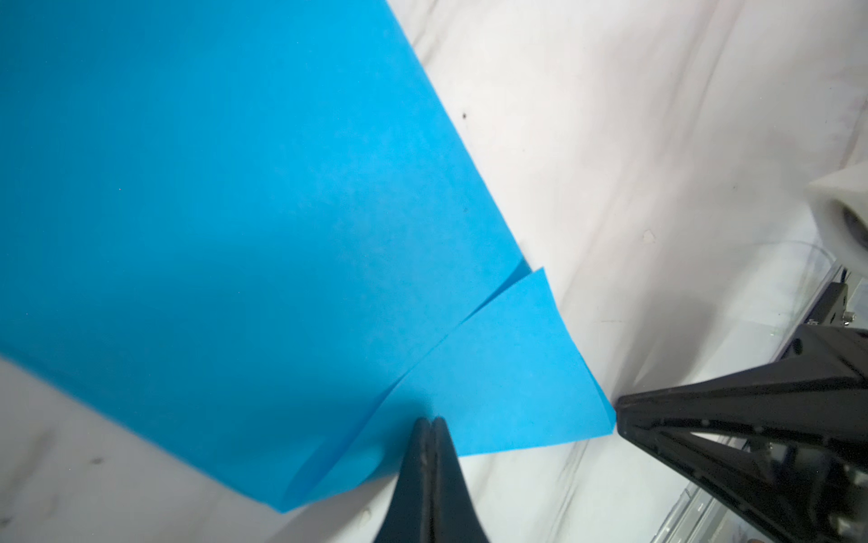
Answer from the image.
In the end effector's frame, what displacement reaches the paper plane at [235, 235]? Left: 4.2 cm, then up: 6.3 cm, then forward: 0.1 cm
